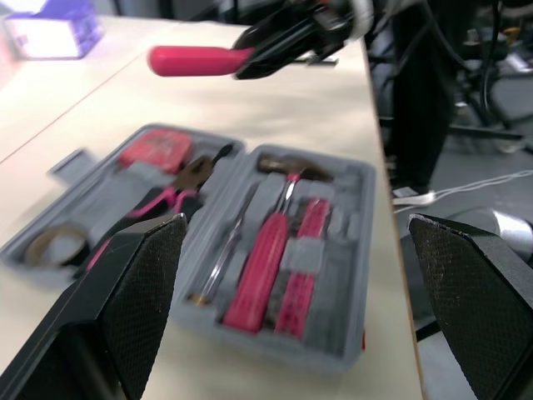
the dark tape roll est. width = 4.3 cm
nearest to cam (the dark tape roll|the tool case) = the dark tape roll
est. distance the tool case at [104, 189] to the dark tape roll at [39, 254] = 7.5 cm
